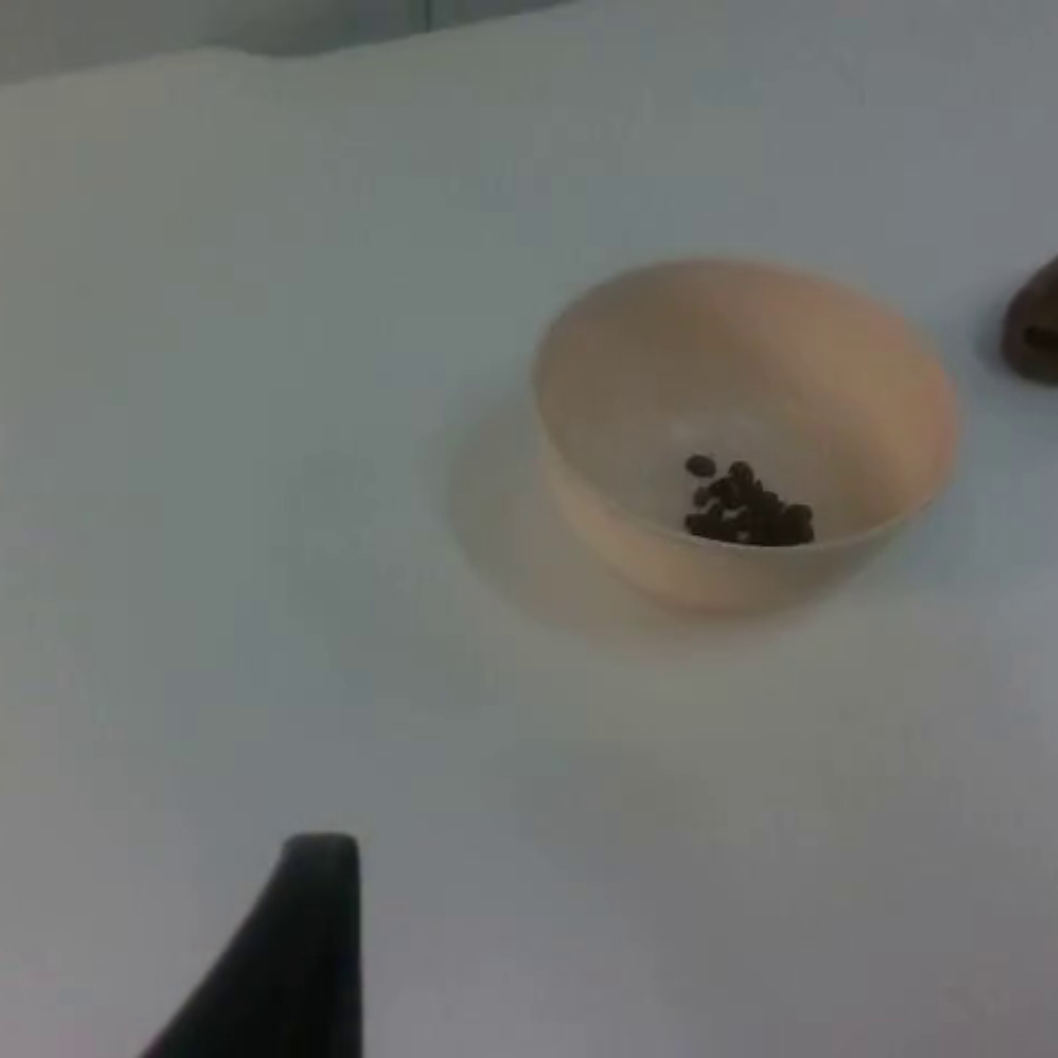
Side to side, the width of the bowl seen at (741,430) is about 0.14 meters.
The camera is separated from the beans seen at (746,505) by 0.51 meters.
